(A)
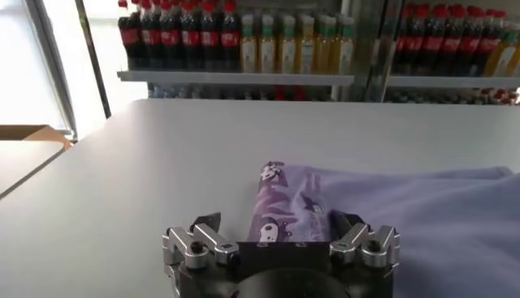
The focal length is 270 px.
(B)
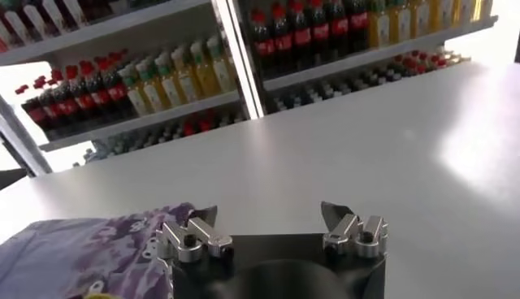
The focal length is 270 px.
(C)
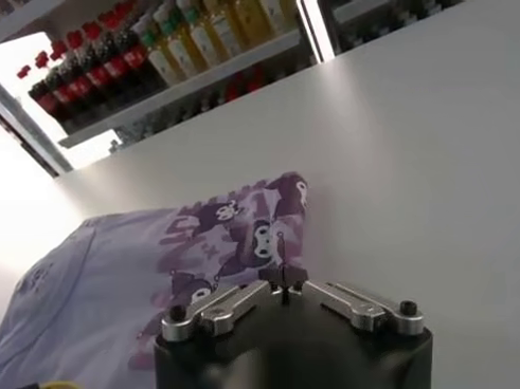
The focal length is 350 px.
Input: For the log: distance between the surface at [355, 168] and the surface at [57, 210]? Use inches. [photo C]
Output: 18.0in
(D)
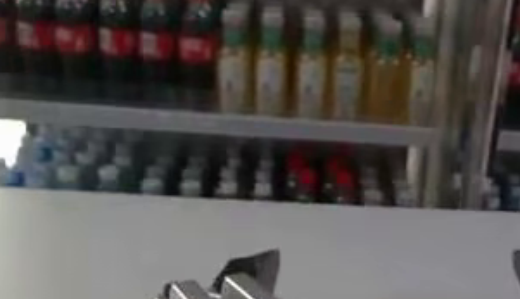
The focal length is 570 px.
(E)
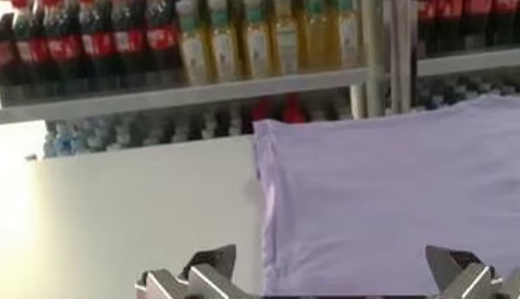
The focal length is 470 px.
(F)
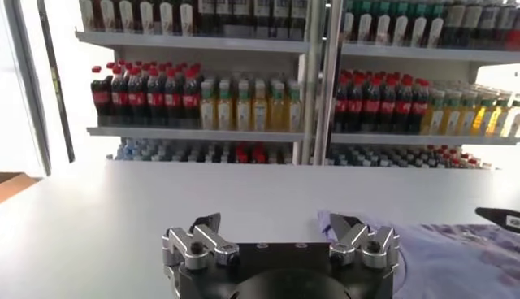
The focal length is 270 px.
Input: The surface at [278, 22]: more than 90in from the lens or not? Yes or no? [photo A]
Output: no
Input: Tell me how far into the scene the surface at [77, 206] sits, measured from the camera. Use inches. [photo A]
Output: 10.0in
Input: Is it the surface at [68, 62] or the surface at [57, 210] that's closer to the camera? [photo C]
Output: the surface at [57, 210]
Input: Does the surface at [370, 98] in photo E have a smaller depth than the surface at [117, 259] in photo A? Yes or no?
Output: no
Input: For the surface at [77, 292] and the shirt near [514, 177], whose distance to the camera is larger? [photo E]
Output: the shirt near [514, 177]
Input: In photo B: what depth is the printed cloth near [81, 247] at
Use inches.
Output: 13.7in
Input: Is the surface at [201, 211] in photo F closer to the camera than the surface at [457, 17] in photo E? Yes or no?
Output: yes
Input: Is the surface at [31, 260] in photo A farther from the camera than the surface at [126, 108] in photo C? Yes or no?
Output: no
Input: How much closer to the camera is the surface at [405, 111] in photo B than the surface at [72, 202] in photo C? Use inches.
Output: 3.9in
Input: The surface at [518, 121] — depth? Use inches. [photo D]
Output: 42.7in
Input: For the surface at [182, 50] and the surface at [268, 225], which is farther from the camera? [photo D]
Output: the surface at [182, 50]
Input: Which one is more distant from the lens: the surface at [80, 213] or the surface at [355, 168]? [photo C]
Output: the surface at [80, 213]
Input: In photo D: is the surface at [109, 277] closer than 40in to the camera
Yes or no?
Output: yes
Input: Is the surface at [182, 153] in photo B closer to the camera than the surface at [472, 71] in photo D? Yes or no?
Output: yes
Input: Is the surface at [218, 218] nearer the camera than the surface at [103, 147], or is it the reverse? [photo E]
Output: the surface at [218, 218]
